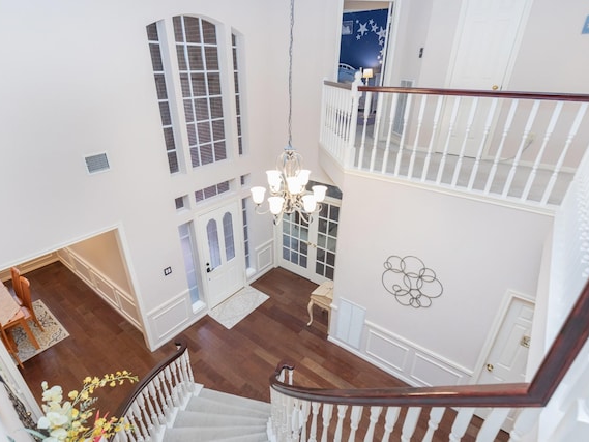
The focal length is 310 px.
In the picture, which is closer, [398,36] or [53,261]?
[398,36]

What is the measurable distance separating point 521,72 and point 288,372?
439 cm

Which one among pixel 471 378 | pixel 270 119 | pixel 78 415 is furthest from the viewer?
pixel 270 119

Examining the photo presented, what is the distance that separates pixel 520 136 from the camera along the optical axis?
4122mm

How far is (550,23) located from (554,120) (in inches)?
75.8

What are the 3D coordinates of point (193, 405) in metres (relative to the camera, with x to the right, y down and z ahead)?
(-1.17, 2.12, 3.58)

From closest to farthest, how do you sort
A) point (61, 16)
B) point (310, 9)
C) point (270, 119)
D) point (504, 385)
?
point (504, 385), point (61, 16), point (310, 9), point (270, 119)

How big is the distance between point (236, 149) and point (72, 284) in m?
4.31

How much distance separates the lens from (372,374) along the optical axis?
4.60m

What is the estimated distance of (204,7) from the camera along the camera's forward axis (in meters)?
4.00

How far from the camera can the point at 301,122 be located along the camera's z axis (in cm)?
531

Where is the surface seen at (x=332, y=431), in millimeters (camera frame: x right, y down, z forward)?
(438, 2434, 3665)

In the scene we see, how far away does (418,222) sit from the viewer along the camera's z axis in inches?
140

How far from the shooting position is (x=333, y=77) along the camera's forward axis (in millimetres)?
4876

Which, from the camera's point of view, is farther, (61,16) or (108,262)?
(108,262)

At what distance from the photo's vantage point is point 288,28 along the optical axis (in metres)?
4.85

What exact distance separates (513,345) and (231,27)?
533 cm

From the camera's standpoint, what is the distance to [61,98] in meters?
2.99

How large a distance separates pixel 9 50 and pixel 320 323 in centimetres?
518

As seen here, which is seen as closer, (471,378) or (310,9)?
(471,378)

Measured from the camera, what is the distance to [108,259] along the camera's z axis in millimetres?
4816

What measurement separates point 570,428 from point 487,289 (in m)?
2.87

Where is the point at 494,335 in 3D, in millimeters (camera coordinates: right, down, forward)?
(2192, 1265, 3546)
